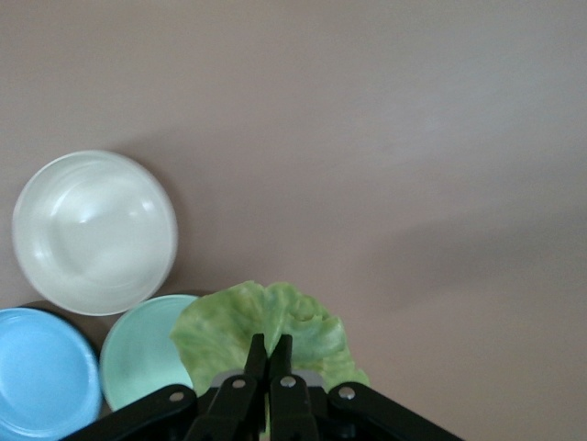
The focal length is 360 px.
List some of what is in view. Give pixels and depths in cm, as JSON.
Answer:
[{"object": "beige plate", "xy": [93, 231], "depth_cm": 43.3}, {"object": "green lettuce leaf", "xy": [267, 317], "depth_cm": 15.8}]

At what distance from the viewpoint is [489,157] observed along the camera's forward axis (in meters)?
0.411

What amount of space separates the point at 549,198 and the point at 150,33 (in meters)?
0.507

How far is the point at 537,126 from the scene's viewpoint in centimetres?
40.6

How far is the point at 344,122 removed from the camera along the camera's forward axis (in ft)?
1.357

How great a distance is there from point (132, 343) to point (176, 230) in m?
0.152

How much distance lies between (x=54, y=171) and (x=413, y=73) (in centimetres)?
43.3

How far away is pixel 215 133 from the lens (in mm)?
420

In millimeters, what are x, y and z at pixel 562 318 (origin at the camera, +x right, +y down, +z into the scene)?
(324, 117, 426)

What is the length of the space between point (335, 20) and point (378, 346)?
0.390 metres

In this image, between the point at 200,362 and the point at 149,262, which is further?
the point at 149,262

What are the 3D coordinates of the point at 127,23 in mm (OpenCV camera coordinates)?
(-198, -233, 413)

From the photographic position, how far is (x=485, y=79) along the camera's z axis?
1.322ft

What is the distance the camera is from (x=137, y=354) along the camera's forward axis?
0.442m

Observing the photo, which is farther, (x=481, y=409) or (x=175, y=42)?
(x=481, y=409)

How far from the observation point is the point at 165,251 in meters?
0.424

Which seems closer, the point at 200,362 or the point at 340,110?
the point at 200,362

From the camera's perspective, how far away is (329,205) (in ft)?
1.390
